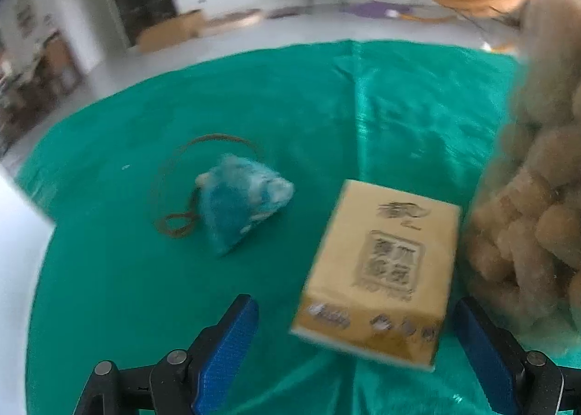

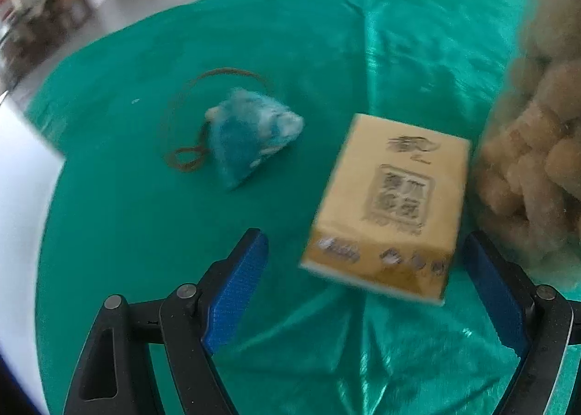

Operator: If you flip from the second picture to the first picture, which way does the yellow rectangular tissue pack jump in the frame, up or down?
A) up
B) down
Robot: B
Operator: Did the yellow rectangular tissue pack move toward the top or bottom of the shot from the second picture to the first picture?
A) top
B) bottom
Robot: B
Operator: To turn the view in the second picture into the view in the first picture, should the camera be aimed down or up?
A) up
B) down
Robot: A
